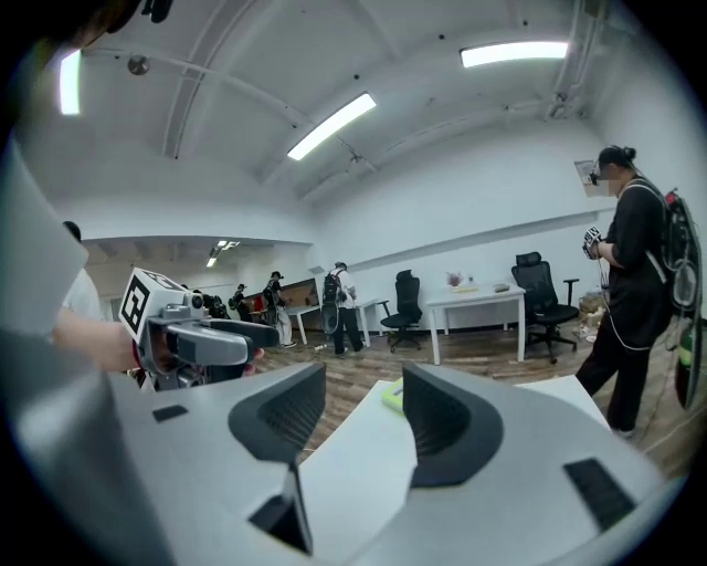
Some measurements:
- Estimate the distance between the camera and the point at <349, 391>. Answer in a sentence.
- From the lens, the point at <349, 391> is about 5.1 feet away.
- Can you tell me which is farther away, the point at <348, 137> or the point at <387, 159>? Answer in a sentence.
- As for the point at <348, 137> and the point at <387, 159>, the farther away is the point at <387, 159>.
- Could you estimate how far the point at <313, 272> is from the camera? Answer in a sentence.
- From the lens, the point at <313, 272> is about 12.2 feet away.
- Give the depth of the point at <357, 185> relative to the camera. Answer in a sentence.
- The point at <357, 185> is at a depth of 9.7 feet.
- What is the distance between the camera and the point at <333, 182>? Answer in a sentence.
- Relative to the camera, the point at <333, 182> sits at a depth of 9.8 feet.
- Say whether the point at <367, 428> is located less than 2 feet from the camera that shot this.
- yes
